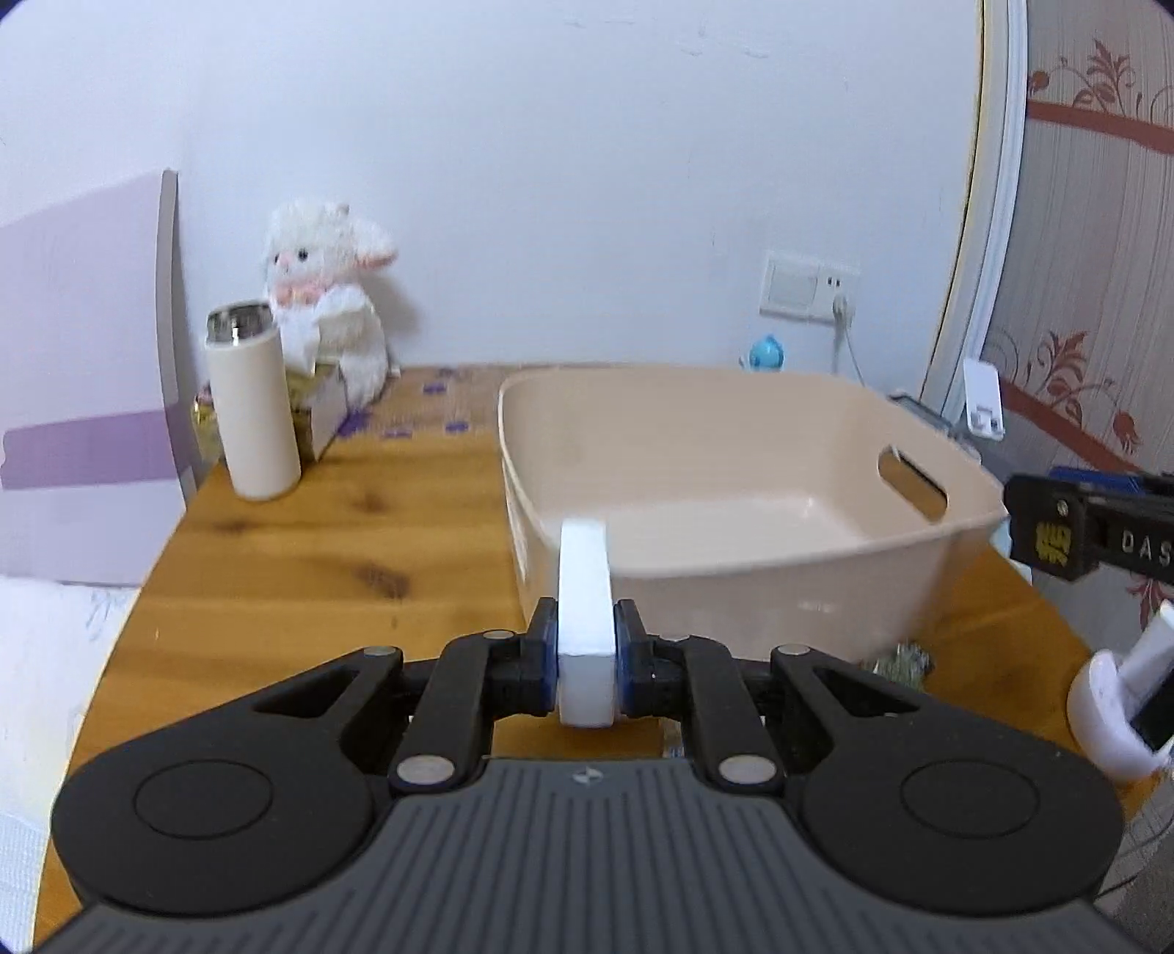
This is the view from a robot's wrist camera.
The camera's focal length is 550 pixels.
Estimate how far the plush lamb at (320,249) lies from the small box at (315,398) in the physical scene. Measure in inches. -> 6.5 inches
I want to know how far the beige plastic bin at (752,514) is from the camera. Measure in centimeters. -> I'd estimate 43.2 centimeters.
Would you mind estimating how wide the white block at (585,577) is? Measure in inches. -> 0.5 inches
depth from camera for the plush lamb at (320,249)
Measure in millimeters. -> Depth: 472 millimeters.
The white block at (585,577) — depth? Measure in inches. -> 5.6 inches from the camera.
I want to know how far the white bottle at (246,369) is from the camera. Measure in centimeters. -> Estimated at 33.8 centimeters.
